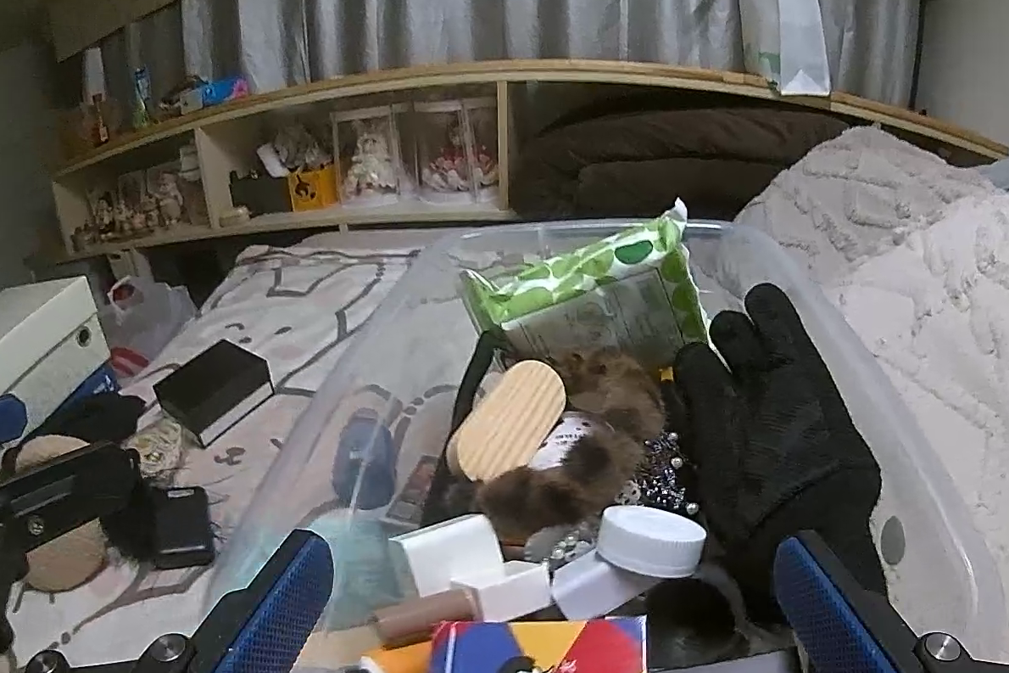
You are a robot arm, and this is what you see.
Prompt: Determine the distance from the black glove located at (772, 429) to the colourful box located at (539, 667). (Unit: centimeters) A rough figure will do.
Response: about 15 centimeters

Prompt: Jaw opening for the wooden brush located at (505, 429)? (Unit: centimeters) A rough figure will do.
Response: about 5 centimeters

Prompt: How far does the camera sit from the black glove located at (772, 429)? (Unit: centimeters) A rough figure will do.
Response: about 23 centimeters

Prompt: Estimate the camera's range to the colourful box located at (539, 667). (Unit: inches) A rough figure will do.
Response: about 7 inches

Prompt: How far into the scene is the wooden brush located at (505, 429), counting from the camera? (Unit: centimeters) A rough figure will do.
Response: about 31 centimeters

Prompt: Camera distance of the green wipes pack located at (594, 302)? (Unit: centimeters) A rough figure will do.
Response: about 36 centimeters

